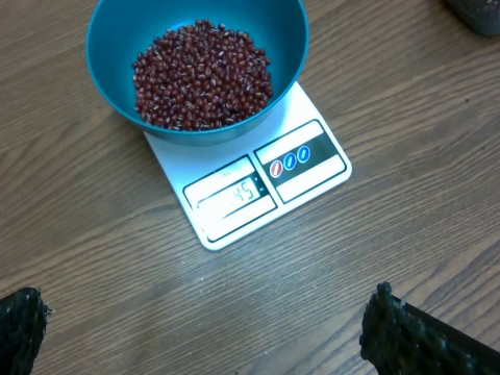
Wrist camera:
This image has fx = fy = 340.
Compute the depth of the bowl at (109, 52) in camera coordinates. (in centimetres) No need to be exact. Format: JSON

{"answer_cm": 28}

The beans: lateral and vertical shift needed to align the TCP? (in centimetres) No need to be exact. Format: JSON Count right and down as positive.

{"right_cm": 0, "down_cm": -3}

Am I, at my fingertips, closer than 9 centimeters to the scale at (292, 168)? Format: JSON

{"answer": false}

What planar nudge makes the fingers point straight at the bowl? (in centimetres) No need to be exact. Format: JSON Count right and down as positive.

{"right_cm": -8, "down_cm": -5}

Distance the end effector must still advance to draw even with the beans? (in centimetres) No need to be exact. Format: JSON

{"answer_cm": 24}

